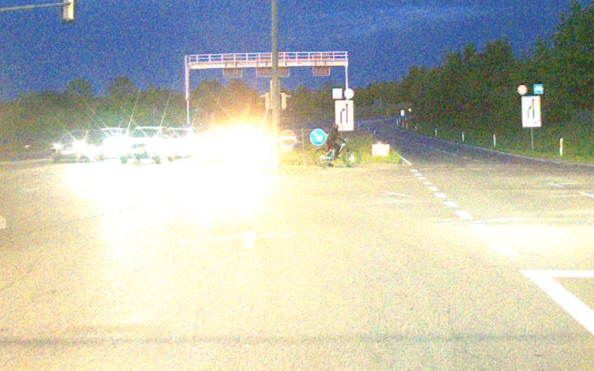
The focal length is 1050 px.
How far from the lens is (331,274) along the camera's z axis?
11716 millimetres

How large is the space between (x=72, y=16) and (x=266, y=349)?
36.6m

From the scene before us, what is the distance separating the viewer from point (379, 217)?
19567 millimetres

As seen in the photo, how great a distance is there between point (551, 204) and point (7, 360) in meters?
17.4

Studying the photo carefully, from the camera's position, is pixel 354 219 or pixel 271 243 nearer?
pixel 271 243

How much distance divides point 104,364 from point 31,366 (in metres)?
0.47

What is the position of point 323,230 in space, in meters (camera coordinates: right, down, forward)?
(0.43, 0.69, 16.98)

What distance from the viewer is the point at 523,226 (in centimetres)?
1753

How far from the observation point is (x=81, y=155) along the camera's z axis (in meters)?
50.5

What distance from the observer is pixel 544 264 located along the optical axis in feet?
40.7

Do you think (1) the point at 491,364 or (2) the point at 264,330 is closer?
(1) the point at 491,364

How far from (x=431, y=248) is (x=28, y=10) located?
103 feet

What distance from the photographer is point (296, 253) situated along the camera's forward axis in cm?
1368

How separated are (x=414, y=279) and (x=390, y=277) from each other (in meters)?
0.31

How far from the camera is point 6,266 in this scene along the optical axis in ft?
41.1

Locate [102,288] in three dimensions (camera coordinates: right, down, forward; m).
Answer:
(-1.95, 0.98, 10.90)

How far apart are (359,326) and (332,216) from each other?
11449mm

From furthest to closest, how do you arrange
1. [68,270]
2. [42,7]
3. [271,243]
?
1. [42,7]
2. [271,243]
3. [68,270]

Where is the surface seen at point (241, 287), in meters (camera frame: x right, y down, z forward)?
(-0.55, 0.97, 10.77)

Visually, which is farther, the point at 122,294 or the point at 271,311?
the point at 122,294

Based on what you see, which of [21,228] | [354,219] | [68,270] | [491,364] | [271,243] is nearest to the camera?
[491,364]

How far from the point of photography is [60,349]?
780 centimetres

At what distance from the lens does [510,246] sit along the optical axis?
1439 centimetres
